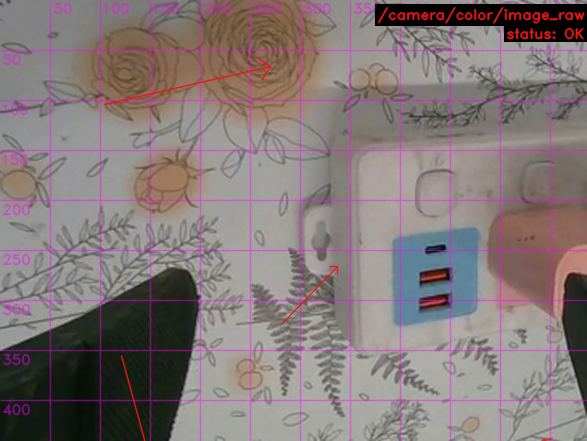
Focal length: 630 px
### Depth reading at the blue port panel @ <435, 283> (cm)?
Close to 22.5 cm.

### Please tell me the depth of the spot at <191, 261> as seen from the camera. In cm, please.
About 23.5 cm.

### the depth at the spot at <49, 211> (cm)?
Estimated at 22.0 cm.

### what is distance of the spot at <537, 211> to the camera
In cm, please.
About 22.1 cm.

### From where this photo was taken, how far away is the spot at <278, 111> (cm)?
It's roughly 22.7 cm from the lens.

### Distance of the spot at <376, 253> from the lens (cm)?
Approximately 21.6 cm.

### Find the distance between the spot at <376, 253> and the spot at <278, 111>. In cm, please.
About 6.2 cm apart.

